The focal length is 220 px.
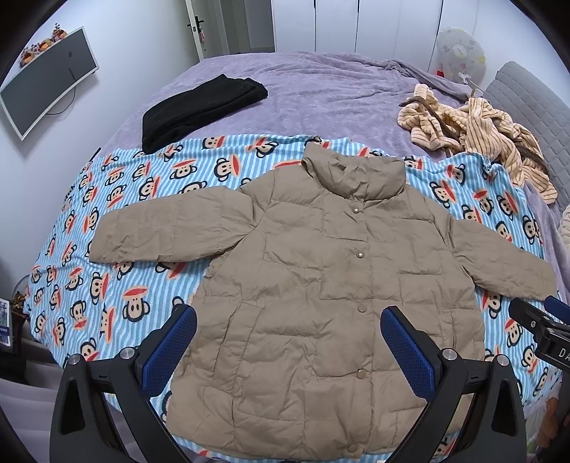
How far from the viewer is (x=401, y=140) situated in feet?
1.867

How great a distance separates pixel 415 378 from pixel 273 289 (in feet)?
0.935

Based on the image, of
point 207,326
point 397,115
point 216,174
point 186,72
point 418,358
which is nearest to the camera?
point 418,358

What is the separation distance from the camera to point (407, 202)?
420 millimetres

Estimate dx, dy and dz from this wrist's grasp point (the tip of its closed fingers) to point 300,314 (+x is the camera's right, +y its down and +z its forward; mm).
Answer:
(19, 71, 184)

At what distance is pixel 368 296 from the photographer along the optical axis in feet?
1.091

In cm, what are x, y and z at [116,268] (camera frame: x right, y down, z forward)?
(-39.4, 5.8, 39.2)

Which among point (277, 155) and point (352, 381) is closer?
point (352, 381)

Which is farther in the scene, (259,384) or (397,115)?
(397,115)

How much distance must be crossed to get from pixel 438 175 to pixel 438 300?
0.358m

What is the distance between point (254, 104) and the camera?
0.666 m

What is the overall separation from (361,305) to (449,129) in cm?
66.4

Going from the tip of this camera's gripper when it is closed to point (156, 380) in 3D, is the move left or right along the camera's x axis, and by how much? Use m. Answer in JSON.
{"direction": "left", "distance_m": 0.053}

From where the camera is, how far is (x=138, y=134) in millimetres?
623

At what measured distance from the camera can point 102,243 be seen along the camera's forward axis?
1.306ft

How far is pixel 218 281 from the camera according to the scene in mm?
355

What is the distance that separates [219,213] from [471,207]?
0.604 meters

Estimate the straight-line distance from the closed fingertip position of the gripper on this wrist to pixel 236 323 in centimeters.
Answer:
21.4

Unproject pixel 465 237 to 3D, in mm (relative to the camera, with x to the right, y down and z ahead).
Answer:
(398, -14, 371)

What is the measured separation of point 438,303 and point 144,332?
54.2 cm

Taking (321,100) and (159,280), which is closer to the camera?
(159,280)

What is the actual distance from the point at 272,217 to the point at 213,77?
3.211 ft

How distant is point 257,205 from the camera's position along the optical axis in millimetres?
423

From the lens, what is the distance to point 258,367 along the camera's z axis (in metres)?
0.274

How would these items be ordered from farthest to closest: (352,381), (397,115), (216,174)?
(397,115)
(216,174)
(352,381)

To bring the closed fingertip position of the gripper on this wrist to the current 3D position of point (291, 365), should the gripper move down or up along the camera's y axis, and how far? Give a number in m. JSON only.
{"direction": "down", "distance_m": 0.135}

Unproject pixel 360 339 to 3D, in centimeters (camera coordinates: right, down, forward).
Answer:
(10.7, 14.1, 28.7)
